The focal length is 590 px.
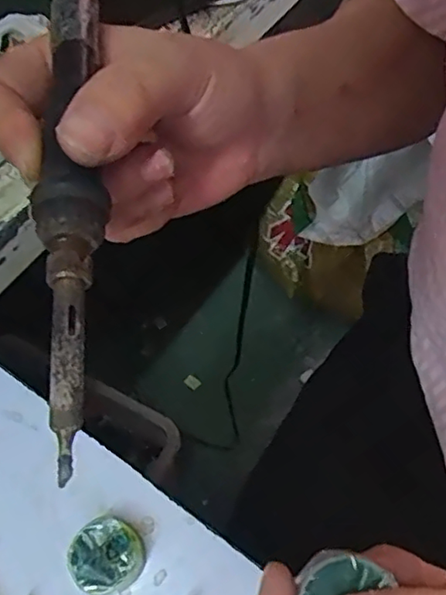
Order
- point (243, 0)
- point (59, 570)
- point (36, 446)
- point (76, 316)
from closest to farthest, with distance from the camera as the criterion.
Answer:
point (76, 316) → point (59, 570) → point (36, 446) → point (243, 0)

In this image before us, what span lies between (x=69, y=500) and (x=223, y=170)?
191 millimetres

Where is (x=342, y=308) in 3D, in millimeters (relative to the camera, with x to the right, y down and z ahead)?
(212, 19, 1060)

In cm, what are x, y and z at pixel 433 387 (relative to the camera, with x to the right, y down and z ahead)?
(11.2, 4.8, 31.8)

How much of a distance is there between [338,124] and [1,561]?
0.915 feet

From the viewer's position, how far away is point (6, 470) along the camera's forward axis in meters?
0.324

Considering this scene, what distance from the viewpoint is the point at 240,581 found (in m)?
0.284

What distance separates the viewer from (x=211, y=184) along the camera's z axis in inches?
9.84

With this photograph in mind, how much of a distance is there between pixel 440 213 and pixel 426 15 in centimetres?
11.7

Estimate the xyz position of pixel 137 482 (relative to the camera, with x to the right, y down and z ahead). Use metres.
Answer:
(-0.045, 0.097, 0.312)

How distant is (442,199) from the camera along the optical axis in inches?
10.03

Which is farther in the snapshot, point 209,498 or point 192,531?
point 209,498

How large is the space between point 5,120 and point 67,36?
0.037 m

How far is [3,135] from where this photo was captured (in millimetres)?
180

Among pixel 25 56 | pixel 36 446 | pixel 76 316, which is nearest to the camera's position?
pixel 76 316

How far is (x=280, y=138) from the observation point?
10.33 inches

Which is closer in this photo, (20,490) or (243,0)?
(20,490)

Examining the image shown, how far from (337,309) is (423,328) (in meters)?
0.749

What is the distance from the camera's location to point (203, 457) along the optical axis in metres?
0.988

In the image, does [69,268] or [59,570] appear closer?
[69,268]

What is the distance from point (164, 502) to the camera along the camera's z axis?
1.005ft

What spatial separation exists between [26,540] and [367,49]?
313 millimetres

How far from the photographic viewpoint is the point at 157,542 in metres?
0.298
